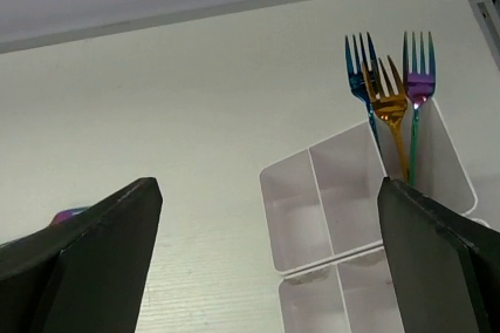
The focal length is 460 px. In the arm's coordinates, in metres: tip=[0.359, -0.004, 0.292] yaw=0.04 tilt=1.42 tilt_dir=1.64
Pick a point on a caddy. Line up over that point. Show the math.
Caddy: at (329, 196)
Where the gripper would land: (317, 326)
Gap right in the picture ≈ 0.018 m
Gap up in the picture ≈ 0.116 m
Picture right, in the arm's axes = (cos(yaw), sin(yaw)) = (cos(0.04), sin(0.04)) = (0.999, 0.040)
Picture up, in the arm's axes = (-sin(yaw), cos(yaw)) = (-0.040, 0.999)
Move = gap right * picture right + gap up * picture up = 0.018 * (0.999, 0.040) + 0.116 * (-0.040, 0.999) = (0.013, 0.117) m
Target = tip + move = (0.359, -0.004) + (0.013, 0.117) = (0.372, 0.113) m
Distance to move = sqrt(0.013^2 + 0.117^2) = 0.118 m
Lined up before the move (within 0.02 m)? 0.118 >= 0.02, so no
